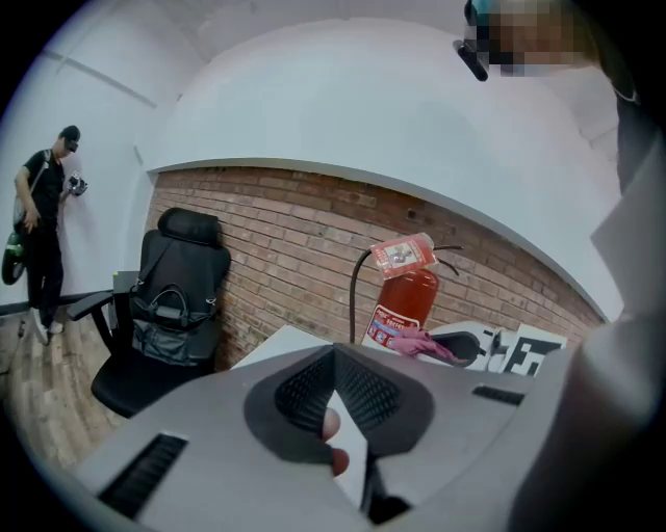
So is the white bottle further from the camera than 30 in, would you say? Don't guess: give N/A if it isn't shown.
N/A

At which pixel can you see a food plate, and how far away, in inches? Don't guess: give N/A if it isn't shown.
N/A

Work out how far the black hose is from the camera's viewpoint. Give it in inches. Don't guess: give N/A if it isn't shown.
The camera is 16.0 in from the black hose.

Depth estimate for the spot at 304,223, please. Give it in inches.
26.8 in from the camera.

